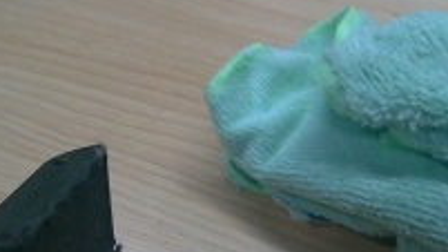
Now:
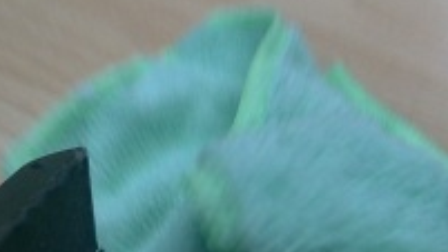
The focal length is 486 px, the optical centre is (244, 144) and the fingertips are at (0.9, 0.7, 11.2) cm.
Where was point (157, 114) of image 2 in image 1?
[289, 65]
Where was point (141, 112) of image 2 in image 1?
[280, 63]
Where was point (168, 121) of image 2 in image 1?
[295, 71]
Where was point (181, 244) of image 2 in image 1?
[316, 127]
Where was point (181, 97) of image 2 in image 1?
[301, 59]
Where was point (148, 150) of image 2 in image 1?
[285, 87]
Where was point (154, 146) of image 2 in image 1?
[288, 85]
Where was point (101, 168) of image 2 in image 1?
[258, 95]
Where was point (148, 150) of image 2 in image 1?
[285, 87]
